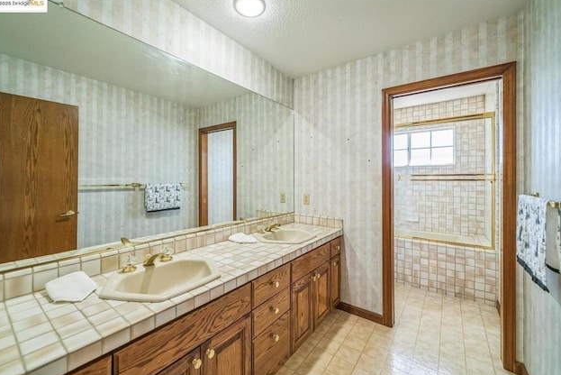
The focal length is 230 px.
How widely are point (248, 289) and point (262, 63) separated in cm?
195

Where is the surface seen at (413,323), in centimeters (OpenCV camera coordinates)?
(120, 122, 211)

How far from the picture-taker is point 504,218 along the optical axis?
5.37 feet

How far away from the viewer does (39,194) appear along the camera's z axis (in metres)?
1.06

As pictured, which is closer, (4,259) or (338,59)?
(4,259)

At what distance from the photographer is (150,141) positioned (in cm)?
146

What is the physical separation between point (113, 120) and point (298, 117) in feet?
5.80

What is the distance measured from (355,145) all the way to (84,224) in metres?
2.08

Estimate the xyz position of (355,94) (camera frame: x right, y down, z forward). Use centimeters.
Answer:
(70, -88, 220)

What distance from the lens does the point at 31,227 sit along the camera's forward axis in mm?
1040

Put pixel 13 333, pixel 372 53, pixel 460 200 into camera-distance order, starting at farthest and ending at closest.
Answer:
pixel 460 200, pixel 372 53, pixel 13 333

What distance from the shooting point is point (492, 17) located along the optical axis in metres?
1.60

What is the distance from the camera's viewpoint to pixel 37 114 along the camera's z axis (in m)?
1.02

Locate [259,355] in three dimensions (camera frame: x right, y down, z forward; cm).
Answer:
(-12, 96, 134)

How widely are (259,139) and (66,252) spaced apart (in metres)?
1.68

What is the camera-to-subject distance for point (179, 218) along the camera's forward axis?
5.32ft

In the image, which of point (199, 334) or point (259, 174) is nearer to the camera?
point (199, 334)

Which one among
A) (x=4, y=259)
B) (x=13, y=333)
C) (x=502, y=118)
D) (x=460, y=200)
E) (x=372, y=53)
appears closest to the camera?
(x=13, y=333)

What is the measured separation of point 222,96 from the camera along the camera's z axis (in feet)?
6.17

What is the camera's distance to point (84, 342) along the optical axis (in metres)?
0.67

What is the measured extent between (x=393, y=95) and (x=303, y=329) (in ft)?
6.75

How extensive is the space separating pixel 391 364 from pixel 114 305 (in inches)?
70.1

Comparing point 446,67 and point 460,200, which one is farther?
point 460,200
